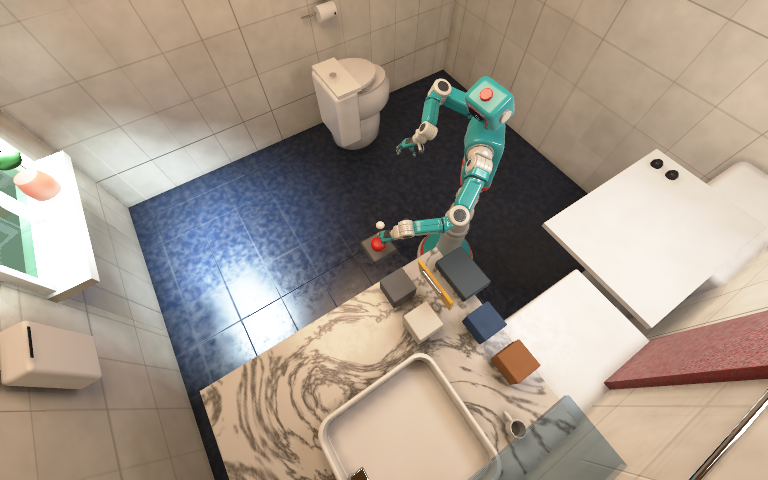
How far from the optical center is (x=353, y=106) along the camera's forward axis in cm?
217.1

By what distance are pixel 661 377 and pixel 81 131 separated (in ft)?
10.498

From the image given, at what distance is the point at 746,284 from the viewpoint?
1.241 m

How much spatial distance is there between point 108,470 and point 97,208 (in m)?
1.714

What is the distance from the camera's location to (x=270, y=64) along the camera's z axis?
2375 mm

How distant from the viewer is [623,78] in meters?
2.020

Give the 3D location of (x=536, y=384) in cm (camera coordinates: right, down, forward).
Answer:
(56.3, 53.4, 116.2)

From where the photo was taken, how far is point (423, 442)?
1072 mm

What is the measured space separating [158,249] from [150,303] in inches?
19.48

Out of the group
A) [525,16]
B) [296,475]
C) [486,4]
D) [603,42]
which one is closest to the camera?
[296,475]

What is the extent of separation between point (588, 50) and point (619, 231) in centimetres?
139.6

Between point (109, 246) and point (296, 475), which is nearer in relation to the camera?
point (296, 475)

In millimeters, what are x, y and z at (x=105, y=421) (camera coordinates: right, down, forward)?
(-1152, 751, 1302)

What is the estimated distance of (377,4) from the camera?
248.2cm

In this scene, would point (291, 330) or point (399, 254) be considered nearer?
point (291, 330)

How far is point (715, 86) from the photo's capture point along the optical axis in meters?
1.676

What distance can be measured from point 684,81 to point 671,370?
1.738 m

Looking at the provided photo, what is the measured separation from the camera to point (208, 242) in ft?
8.074

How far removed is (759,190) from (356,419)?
227.9cm

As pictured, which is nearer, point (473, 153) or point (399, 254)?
point (473, 153)

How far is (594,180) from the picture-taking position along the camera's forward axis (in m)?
2.544

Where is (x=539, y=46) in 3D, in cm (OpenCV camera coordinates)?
(118.0, -146.8, 238.8)

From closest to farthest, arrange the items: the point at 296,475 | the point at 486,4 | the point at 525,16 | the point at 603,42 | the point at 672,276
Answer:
1. the point at 296,475
2. the point at 672,276
3. the point at 603,42
4. the point at 525,16
5. the point at 486,4
